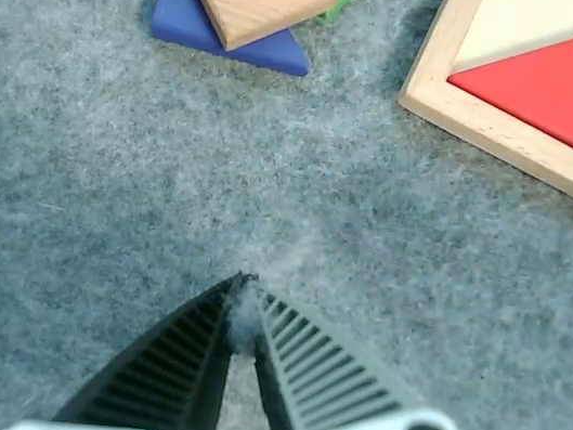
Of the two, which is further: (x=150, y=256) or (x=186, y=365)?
(x=150, y=256)

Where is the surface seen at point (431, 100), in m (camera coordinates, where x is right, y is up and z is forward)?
(0.042, 0.033, 0.144)

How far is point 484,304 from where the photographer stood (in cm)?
14.6

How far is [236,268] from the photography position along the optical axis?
0.14 m

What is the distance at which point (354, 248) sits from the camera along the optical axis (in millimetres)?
144

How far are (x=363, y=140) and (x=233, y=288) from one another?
6.2 centimetres

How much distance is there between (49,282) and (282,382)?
0.08 m

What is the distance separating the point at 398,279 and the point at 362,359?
0.178 ft

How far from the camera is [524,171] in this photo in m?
0.15

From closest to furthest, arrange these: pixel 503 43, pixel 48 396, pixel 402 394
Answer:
pixel 402 394
pixel 48 396
pixel 503 43

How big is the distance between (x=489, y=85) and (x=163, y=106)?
3.78 inches

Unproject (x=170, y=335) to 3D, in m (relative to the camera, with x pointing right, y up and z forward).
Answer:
(-0.025, -0.025, 0.103)

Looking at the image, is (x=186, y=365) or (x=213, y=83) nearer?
(x=186, y=365)

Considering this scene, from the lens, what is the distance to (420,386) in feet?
0.46

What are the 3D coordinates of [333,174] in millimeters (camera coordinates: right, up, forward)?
(14, 12, 146)

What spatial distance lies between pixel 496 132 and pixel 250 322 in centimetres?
9.2

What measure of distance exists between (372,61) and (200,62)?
0.05 meters

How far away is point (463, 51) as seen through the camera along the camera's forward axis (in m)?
0.15

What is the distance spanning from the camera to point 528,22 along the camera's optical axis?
15.8 cm

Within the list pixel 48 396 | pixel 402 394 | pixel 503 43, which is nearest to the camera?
pixel 402 394

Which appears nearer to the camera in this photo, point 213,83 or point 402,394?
point 402,394

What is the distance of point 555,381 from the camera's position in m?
0.14

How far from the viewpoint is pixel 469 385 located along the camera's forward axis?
0.14m
